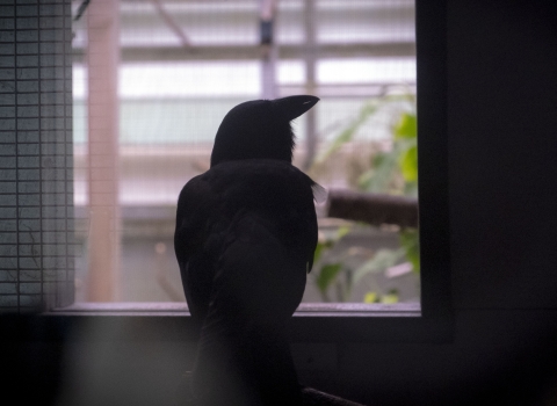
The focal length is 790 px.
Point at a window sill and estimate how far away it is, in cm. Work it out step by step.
Position in the image: (298, 327)
Edges: (41, 317), (451, 327)
Apparent span = √((451 − 41)² + (327 − 317)²) = 410 px
True span ≈ 62.0 cm
Depth = focal length × true span / apparent span = 790 × 62.0 / 410 = 119.5 cm
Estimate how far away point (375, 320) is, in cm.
117.6
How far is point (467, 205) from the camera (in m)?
1.19
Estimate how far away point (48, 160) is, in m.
1.22
